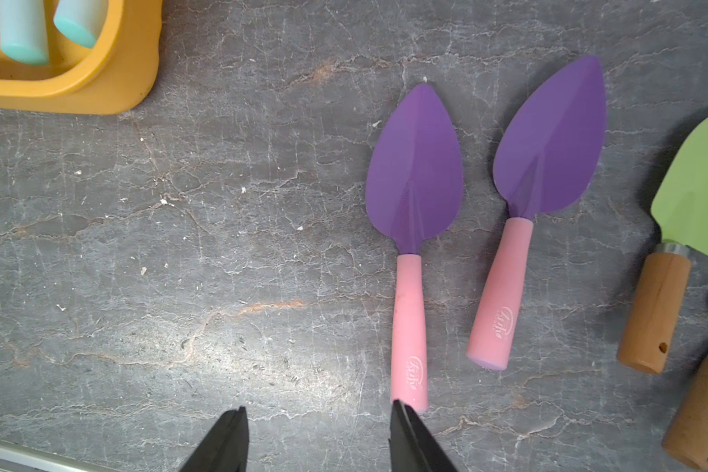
Q: In this frame rotated by 180 degrees, is the purple leaf-bladed shovel near (x=414, y=173) to the right or left of the twin purple shovel near (x=553, y=140)?
A: right
B: left
A: A
Q: Packing a shelf left to right in the order shown in the photo, does the twin purple shovel near (x=553, y=140) go in after or before the purple leaf-bladed shovel near (x=414, y=173)?
A: after
B: before
A: A
